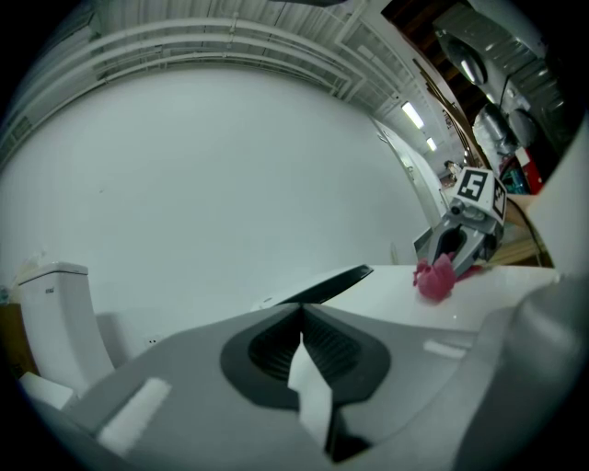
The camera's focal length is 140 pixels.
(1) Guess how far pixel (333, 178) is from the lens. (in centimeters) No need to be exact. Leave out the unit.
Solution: 78
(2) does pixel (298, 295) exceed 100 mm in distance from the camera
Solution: Yes.
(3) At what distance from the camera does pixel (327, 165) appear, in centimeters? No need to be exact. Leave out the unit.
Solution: 79
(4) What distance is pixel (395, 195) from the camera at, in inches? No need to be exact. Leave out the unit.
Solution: 44
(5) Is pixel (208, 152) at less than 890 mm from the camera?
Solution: Yes.
